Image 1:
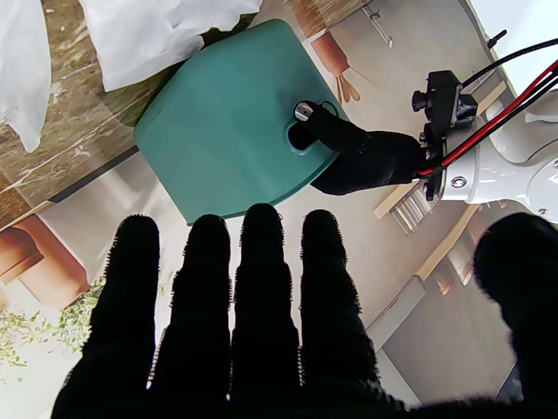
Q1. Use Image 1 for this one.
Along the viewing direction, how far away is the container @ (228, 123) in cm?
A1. The camera is 28.7 cm from the container @ (228, 123).

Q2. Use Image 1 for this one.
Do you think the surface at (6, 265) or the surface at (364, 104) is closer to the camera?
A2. The surface at (6, 265) is in front.

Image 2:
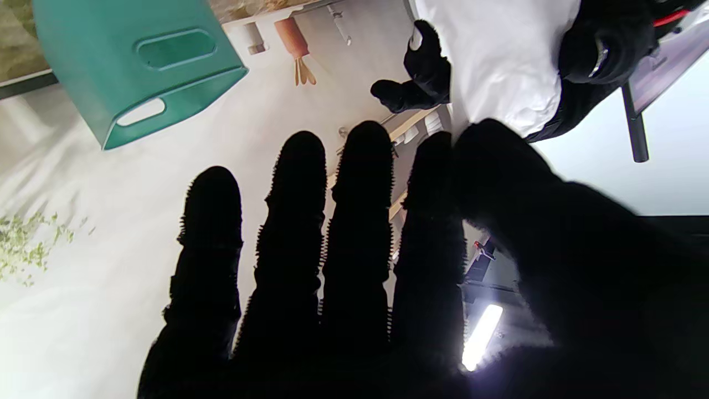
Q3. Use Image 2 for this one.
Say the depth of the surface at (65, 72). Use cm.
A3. That's 34.3 cm.

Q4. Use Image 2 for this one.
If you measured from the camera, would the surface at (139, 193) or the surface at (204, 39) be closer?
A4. The surface at (204, 39), I think.

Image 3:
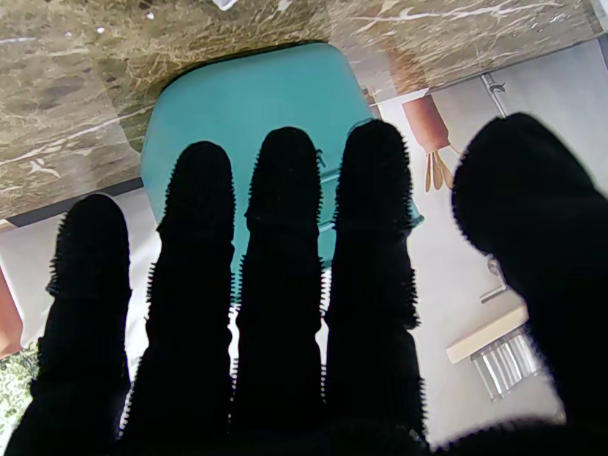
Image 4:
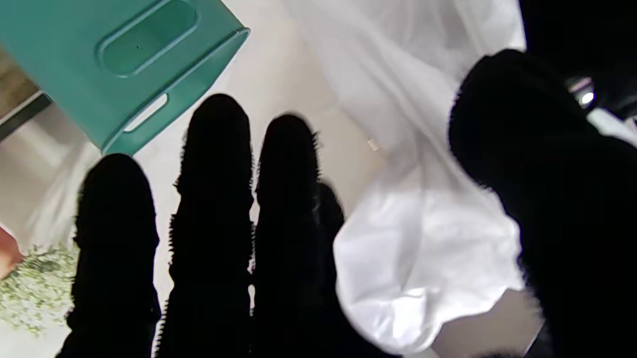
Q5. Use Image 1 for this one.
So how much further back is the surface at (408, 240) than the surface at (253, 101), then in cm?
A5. About 54.3 cm further away.

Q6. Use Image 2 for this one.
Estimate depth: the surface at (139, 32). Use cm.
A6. 28.4 cm, roughly.

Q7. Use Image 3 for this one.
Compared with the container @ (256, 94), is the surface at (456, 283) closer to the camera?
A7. No

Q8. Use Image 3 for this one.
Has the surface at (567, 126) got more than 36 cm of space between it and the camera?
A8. Yes

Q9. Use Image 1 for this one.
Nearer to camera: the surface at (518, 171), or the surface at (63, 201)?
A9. That's the surface at (518, 171).

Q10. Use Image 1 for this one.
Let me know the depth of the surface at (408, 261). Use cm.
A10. Estimated at 82.8 cm.

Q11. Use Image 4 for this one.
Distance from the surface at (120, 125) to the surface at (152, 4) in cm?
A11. The distance is about 9.2 cm.

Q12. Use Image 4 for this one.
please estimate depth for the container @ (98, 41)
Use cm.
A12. Roughly 22.8 cm from the viewpoint.

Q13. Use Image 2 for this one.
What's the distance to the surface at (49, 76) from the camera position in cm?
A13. About 48.7 cm.

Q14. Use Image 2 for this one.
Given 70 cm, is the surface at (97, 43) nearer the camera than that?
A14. Yes

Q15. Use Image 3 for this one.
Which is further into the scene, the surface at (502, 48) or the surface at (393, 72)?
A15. Farther: the surface at (502, 48)

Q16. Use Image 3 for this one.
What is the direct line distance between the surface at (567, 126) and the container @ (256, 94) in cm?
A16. About 84.3 cm, straight-line.

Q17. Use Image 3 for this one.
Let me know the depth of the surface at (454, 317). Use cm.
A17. The surface at (454, 317) sits about 71.0 cm away.

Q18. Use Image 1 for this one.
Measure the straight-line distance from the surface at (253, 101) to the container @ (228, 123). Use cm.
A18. About 3.1 cm.

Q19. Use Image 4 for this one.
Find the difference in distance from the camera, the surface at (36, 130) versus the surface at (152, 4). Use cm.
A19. 24.9 cm farther.

